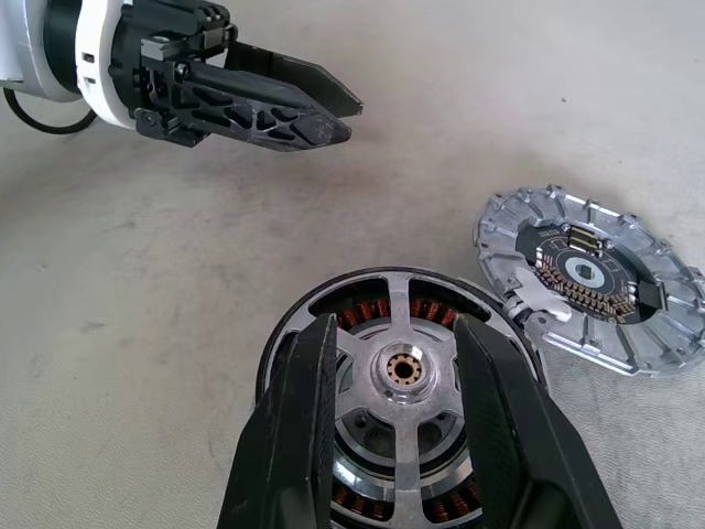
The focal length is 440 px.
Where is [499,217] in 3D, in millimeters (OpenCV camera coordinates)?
(58, -17, 163)

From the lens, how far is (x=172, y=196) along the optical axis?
8.58 inches

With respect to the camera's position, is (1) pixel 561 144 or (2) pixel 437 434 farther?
(1) pixel 561 144

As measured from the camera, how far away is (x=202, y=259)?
191mm

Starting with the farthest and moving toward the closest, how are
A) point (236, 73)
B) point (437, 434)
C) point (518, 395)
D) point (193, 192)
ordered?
1. point (193, 192)
2. point (236, 73)
3. point (437, 434)
4. point (518, 395)

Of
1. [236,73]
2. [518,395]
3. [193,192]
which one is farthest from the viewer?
[193,192]

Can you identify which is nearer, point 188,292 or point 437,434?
point 437,434

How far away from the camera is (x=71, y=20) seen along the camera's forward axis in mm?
171

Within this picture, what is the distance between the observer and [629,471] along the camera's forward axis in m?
0.126

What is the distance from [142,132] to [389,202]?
0.113 meters

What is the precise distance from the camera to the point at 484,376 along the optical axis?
3.09 inches

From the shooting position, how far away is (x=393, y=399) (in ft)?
0.361

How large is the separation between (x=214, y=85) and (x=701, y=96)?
9.68 inches

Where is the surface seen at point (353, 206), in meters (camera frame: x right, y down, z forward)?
(0.003, -0.027, 0.203)

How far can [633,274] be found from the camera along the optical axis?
0.157 meters

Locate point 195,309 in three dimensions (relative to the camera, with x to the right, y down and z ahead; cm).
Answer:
(-6.1, 1.8, 17.4)

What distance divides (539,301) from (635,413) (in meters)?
0.048

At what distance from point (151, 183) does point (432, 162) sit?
0.146 meters

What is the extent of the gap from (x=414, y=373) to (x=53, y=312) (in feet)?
0.513

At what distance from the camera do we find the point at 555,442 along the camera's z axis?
0.206 ft

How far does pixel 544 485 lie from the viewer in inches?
2.26

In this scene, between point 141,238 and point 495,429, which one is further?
point 141,238

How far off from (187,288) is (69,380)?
0.054 meters
